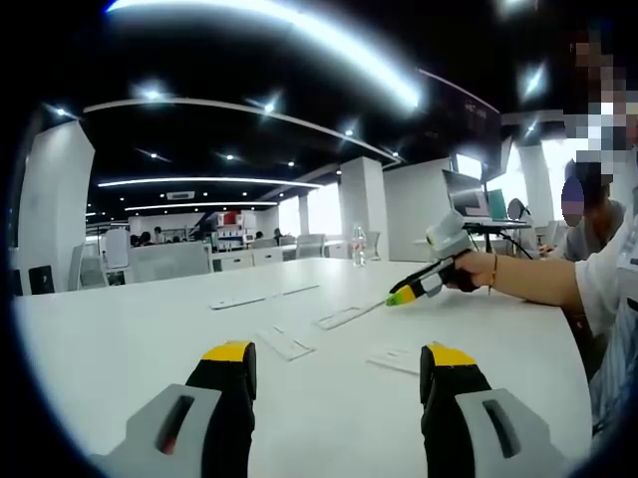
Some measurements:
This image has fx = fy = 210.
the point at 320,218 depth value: 18.7 feet
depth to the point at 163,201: 14.8 feet
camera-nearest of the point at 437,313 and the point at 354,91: The point at 437,313
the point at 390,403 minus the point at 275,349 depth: -0.4 feet
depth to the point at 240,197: 18.6 feet
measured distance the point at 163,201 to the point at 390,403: 22.2 feet
